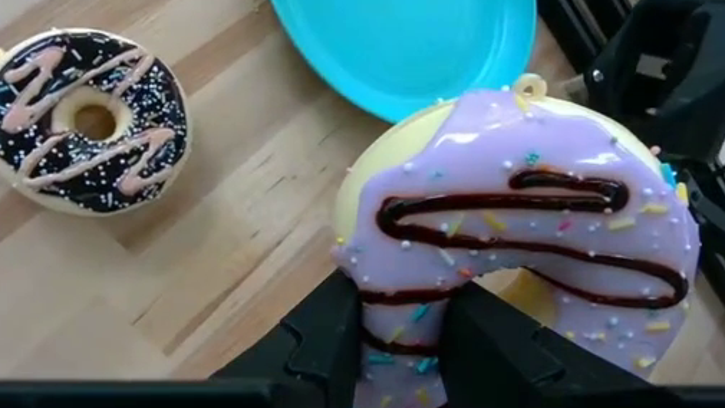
Q: Which is closer to the camera if you compare the chocolate donut @ (81, 118) and the surface at (695, 145)?
Options: the surface at (695, 145) | the chocolate donut @ (81, 118)
A: the surface at (695, 145)
Q: What's the range from the camera to the purple-iced donut @ (516, 234)?
Options: 1.0 cm | 2.0 cm | 4.1 cm | 8.5 cm
A: 8.5 cm
Q: Compute the depth of the surface at (392, 5) in camera coordinates.
Options: 14.9 cm | 58.7 cm | 116.3 cm | 29.6 cm
A: 29.6 cm
Q: Camera distance of the surface at (75, 329)?
Options: 21.1 cm | 39.9 cm
A: 21.1 cm
Q: The surface at (384, 272) is how far from the camera?
Options: 8.7 cm | 27.8 cm | 49.8 cm | 15.5 cm
A: 8.7 cm
Q: How far does the surface at (440, 200) lie from the point of view of this shot?
Options: 14.8 cm | 26.6 cm | 47.6 cm | 8.3 cm
A: 8.3 cm
Q: how far away is the surface at (493, 201) from the purple-iced donut @ (516, 234)
Give it in centimetres.
A: 0.8 cm.
Q: Q: distance between the surface at (384, 272) and the chocolate donut @ (81, 118)?
Options: 29.0 cm | 48.0 cm | 17.5 cm | 79.4 cm
A: 17.5 cm
